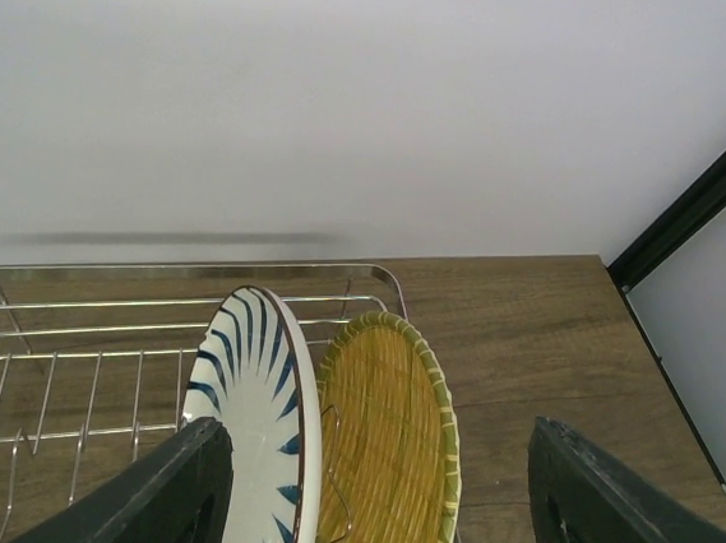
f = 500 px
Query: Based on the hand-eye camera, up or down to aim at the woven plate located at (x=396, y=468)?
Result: down
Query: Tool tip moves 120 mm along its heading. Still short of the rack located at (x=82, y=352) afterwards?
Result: yes
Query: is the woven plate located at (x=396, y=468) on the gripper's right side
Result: yes
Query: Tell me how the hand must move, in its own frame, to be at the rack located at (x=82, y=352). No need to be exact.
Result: left by 242 mm, down by 160 mm and forward by 262 mm
